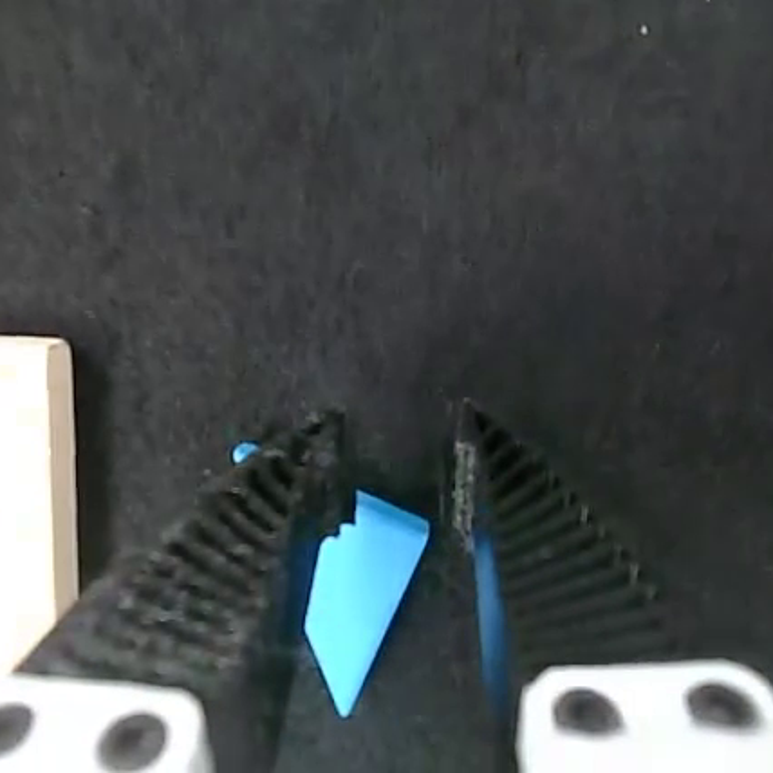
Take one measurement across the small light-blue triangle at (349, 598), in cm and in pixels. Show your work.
Real size ~ 2.9 cm
Opposite edges: (318, 667), (392, 504)
Apparent size = sqrt((392 - 318)**2 + (667 - 504)**2) = 179 px
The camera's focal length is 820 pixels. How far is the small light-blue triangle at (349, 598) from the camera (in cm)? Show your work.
Distance = focal length * real size / apparent size = 820 * 2.9 / 179 = 13.3 cm
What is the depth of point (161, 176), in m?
0.14
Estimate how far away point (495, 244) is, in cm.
13.5
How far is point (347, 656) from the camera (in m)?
0.13
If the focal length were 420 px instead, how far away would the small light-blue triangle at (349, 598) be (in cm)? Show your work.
Distance = focal length * real size / apparent size = 420 * 2.9 / 179 = 6.8 cm
